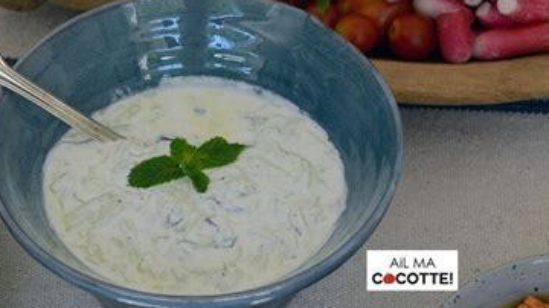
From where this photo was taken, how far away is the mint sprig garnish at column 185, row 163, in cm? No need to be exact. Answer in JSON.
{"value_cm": 64}
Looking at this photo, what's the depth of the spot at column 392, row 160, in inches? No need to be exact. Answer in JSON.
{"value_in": 25}
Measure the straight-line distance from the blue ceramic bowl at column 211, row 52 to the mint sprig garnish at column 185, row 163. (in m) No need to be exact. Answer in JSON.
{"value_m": 0.08}
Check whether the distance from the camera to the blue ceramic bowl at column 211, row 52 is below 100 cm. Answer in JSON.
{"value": true}
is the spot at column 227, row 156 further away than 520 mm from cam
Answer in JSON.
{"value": true}
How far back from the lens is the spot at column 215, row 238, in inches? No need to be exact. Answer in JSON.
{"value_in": 25}
